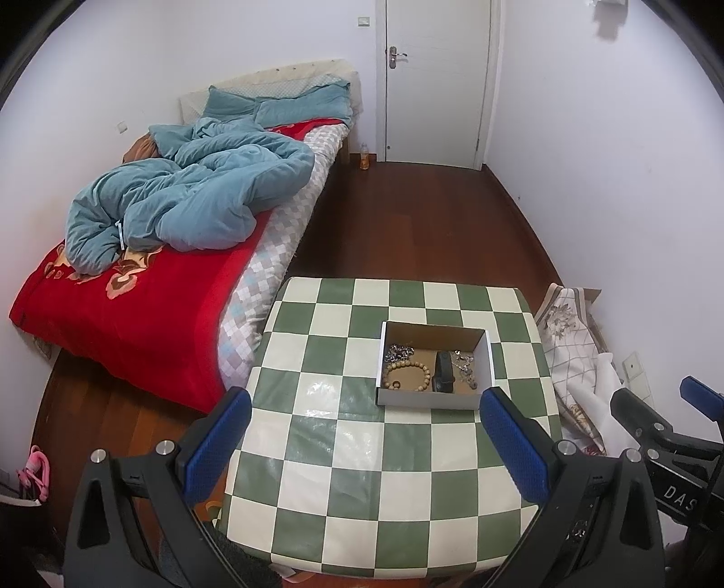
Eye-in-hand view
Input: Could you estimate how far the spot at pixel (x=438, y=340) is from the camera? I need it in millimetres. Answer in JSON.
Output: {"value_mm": 479}
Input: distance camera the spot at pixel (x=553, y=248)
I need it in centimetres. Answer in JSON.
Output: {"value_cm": 121}
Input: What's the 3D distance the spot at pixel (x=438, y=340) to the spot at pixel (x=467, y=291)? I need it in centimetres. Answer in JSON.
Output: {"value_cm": 18}
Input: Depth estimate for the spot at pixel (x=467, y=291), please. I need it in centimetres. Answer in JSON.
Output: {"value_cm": 60}
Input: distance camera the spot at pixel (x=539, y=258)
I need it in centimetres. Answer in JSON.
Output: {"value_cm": 134}
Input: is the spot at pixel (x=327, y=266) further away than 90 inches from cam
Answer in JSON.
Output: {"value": false}
